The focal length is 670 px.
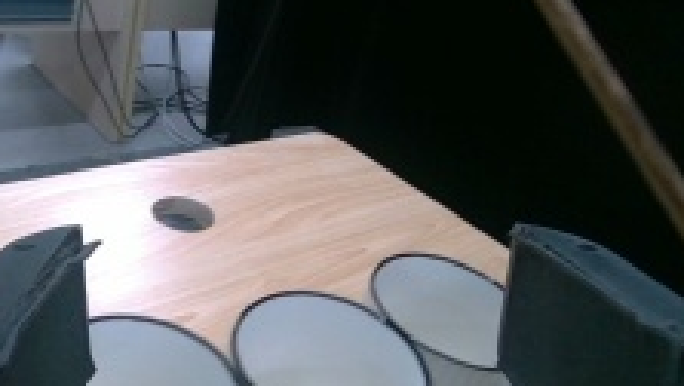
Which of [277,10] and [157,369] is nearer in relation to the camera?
[157,369]

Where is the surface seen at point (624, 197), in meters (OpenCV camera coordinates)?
(0.483, 0.011, 1.260)

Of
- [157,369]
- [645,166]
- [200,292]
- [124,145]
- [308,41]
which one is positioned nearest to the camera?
[645,166]

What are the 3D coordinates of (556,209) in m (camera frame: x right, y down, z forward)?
(0.400, 0.035, 1.357)

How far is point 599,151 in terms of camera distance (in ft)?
4.21

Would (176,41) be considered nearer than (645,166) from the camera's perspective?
No

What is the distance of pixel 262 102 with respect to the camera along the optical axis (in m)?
1.62

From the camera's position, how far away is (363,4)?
5.400 ft

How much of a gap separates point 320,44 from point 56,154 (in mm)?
725

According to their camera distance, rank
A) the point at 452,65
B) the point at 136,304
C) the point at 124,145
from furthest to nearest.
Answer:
the point at 124,145 → the point at 452,65 → the point at 136,304

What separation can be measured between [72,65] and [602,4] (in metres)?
1.33

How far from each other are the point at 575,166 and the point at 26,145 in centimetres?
127.9

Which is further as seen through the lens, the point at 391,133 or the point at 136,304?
the point at 391,133

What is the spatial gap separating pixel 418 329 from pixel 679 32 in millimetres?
984

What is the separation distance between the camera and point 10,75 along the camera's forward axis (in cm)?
193.8

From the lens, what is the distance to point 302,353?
12.49 inches

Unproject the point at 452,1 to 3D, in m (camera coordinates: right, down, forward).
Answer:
(0.221, -0.398, 1.471)

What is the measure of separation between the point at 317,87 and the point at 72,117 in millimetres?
714

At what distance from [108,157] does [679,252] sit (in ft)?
4.20

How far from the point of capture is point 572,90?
4.294 ft

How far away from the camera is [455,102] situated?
1496 millimetres

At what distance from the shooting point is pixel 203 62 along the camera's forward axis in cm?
204.9

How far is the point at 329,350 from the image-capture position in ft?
1.05
